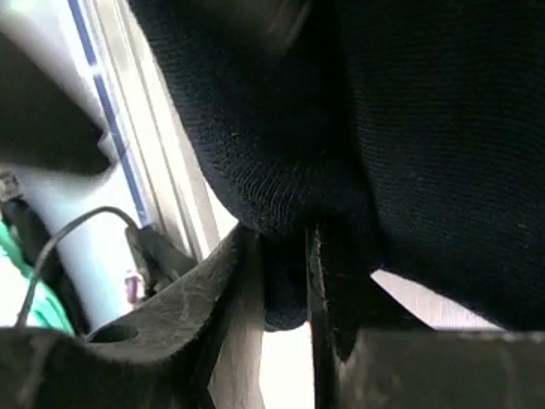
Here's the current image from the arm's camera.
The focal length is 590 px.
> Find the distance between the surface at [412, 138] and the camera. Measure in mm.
approx. 110 millimeters
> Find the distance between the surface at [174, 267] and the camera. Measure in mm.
approx. 279 millimeters
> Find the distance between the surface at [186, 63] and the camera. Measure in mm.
approx. 115 millimeters
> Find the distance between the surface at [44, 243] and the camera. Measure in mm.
approx. 669 millimeters
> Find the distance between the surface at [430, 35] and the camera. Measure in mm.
approx. 97 millimeters
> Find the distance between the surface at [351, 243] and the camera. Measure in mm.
approx. 130 millimeters
